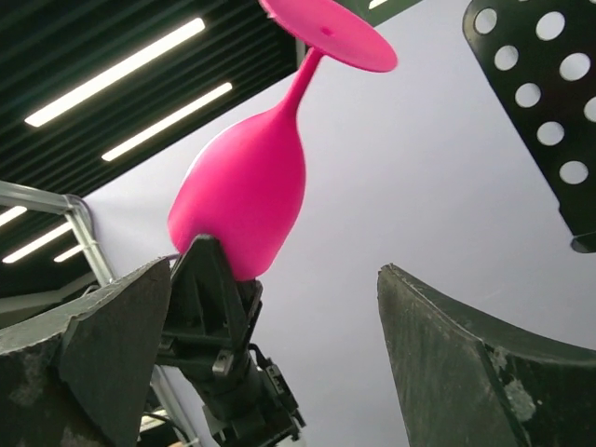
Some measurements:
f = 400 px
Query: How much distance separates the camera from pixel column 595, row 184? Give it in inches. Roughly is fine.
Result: 15
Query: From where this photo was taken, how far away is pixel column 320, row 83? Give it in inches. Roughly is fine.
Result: 35
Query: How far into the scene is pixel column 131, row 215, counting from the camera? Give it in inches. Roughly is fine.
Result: 33
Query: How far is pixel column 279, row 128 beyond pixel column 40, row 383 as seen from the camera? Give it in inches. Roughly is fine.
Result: 6
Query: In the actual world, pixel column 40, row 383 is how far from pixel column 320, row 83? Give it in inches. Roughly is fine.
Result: 35
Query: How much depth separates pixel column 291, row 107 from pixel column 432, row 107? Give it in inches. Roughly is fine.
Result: 26
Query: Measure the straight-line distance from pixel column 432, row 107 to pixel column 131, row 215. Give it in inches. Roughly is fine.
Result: 27
